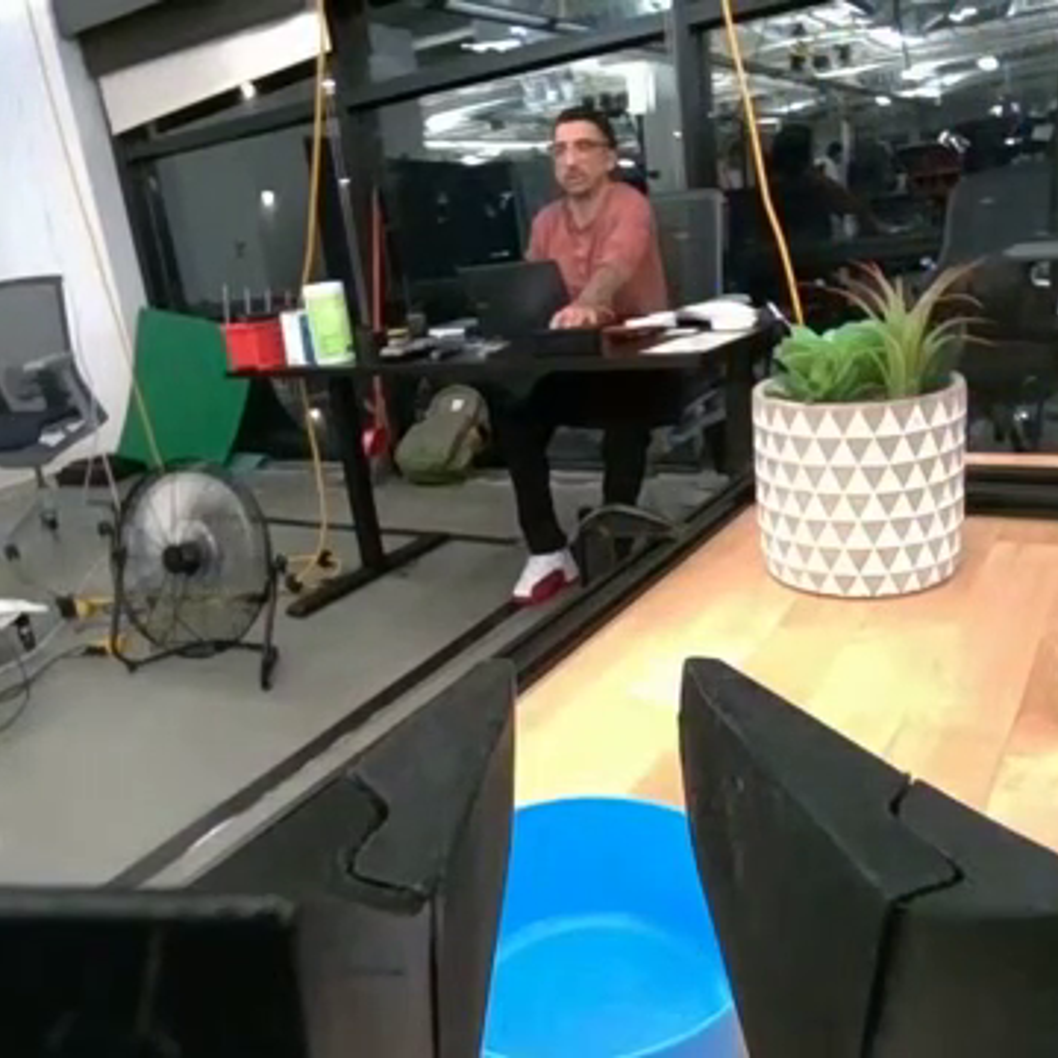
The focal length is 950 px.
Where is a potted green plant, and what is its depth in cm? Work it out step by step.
Location: (856, 409)
Endpoints: (753, 432), (965, 432)
Size in pixels = 965 − 753 = 212 px
Physical size ≈ 12.7 cm
Depth = focal length × physical size ÷ size in pixels = 950 × 12.7 ÷ 212 = 56.9 cm
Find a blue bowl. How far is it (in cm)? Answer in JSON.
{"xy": [609, 988], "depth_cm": 32.8}
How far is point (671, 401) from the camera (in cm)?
213.7
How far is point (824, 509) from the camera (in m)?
0.596
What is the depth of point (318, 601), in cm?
299.7
